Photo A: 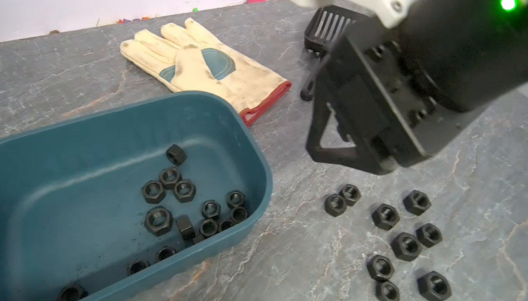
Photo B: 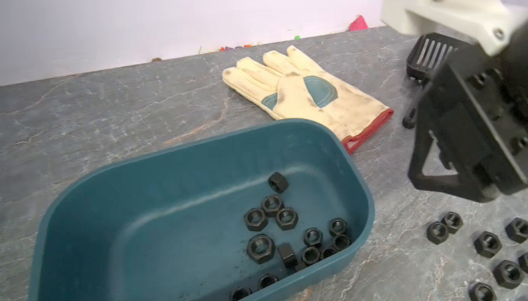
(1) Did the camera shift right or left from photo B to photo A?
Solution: right
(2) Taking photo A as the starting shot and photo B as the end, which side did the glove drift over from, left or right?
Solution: left
